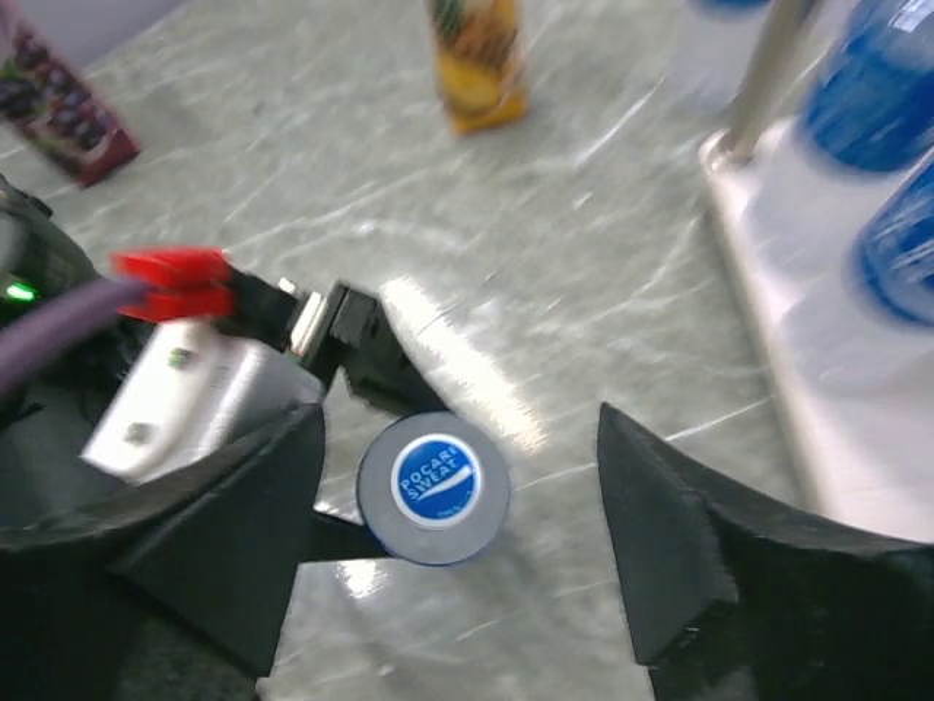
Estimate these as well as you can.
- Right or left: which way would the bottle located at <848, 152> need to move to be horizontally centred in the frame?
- left
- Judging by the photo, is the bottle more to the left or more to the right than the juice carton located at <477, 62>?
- right
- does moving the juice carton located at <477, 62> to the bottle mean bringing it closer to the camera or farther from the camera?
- closer
